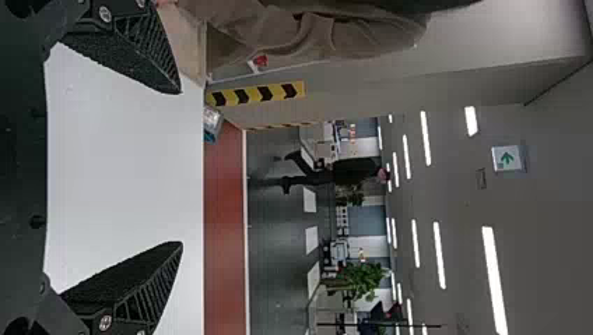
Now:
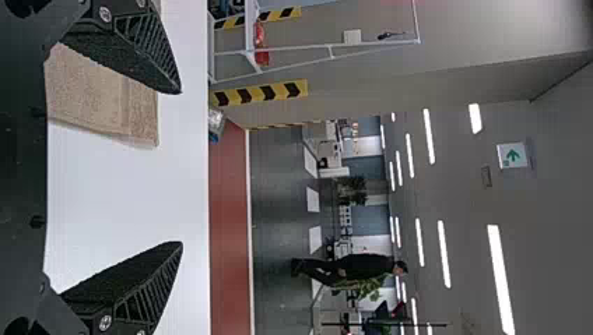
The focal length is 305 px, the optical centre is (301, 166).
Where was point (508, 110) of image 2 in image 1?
[503, 114]
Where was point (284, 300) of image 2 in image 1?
[280, 300]
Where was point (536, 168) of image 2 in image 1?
[530, 170]
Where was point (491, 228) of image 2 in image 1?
[485, 230]
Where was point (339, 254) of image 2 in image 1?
[335, 255]
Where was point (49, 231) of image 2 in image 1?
[49, 231]
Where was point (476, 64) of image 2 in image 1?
[471, 68]
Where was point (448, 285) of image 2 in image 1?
[443, 286]
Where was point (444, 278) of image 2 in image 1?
[439, 279]
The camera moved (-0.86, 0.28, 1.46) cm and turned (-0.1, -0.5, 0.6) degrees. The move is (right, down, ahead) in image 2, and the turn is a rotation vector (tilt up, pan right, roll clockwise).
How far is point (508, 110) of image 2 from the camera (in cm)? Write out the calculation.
In image 1: (503, 114)
Lens distortion: small
With the camera's turn undone = (503, 114) rotated by (0.1, 0.5, -0.6) degrees = (506, 111)
Disparity in x = 506 - 508 = -2 px, too small to triangulate
Depth ≈ 307.2 cm
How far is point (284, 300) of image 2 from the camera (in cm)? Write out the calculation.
In image 1: (280, 300)
Lens distortion: small
With the camera's turn undone = (280, 300) rotated by (0.1, 0.5, -0.6) degrees = (284, 299)
Disparity in y = 299 - 300 = -1 px, too small to triangulate
Depth ≈ 416.4 cm
